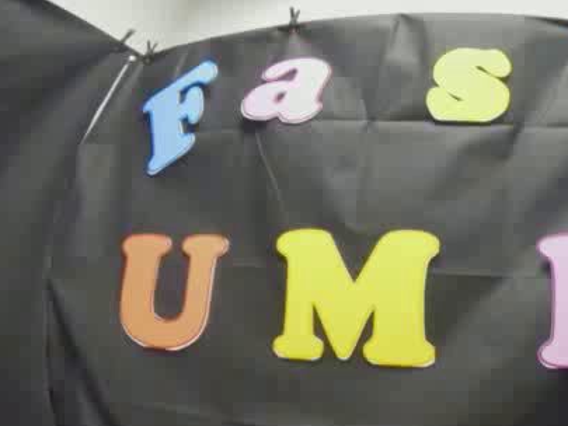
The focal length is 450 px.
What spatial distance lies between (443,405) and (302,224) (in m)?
0.527

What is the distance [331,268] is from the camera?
0.947 m

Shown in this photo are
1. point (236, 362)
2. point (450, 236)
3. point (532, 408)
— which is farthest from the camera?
point (236, 362)

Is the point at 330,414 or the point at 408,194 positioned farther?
the point at 408,194

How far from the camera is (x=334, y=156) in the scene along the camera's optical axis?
3.414ft

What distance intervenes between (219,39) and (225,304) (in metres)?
0.934

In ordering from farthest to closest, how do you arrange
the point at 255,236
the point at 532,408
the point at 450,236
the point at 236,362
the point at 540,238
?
the point at 255,236
the point at 236,362
the point at 450,236
the point at 540,238
the point at 532,408

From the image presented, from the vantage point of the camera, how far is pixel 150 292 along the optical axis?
110.2 cm

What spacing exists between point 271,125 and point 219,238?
33.4 centimetres

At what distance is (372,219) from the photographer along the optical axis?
949 mm

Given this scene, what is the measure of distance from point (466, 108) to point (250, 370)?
0.815 m

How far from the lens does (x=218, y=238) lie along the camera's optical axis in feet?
3.524

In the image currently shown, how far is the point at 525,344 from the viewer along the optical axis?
2.350 feet

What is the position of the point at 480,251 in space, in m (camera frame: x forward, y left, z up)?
(0.834, -0.390, -0.086)

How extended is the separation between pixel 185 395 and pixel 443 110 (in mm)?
950

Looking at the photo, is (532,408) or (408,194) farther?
(408,194)

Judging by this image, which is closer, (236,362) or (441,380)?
(441,380)

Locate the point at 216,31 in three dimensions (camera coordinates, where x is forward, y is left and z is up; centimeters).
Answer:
(142.2, 32.5, 69.7)

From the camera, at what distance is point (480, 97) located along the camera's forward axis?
96.6 centimetres

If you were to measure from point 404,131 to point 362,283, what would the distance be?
1.329ft

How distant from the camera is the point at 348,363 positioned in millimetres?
856

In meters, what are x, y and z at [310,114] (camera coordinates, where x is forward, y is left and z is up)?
(1.107, -0.044, 0.274)

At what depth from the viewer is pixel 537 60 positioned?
946 mm
